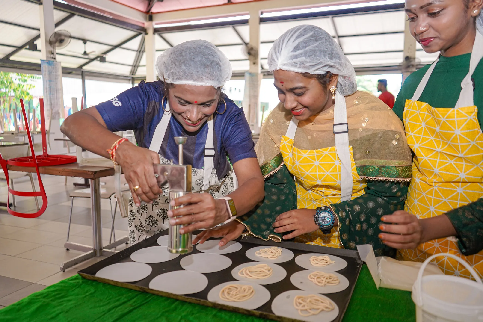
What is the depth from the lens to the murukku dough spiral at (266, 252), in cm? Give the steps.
Opposite edges: (255, 253), (281, 253)
True span across the line of sight ≈ 10.7 cm
Span in pixels = 281 - 255 = 26 px
Focal length ≈ 340 px
Distance from the camera = focal length × true span / span in pixels = 340 × 10.7 / 26 = 139.9 cm
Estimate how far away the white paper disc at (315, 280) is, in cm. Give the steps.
Opposite edges: (290, 279), (349, 284)
True span across the line of sight ≈ 19.9 cm
Span in pixels = √((349 - 290)² + (284 - 279)²) = 59 px
Distance from the camera = focal length × true span / span in pixels = 340 × 19.9 / 59 = 114.7 cm
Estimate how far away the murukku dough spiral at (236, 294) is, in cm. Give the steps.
Opposite edges: (219, 292), (254, 293)
True span across the line of sight ≈ 10.9 cm
Span in pixels = √((254 - 219)² + (293 - 292)²) = 35 px
Distance from the camera = focal length × true span / span in pixels = 340 × 10.9 / 35 = 105.9 cm
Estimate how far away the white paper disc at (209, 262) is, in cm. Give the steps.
Opposite edges: (180, 262), (231, 262)
True span across the line of sight ≈ 19.7 cm
Span in pixels = 231 - 180 = 51 px
Distance from the camera = focal length × true span / span in pixels = 340 × 19.7 / 51 = 131.3 cm
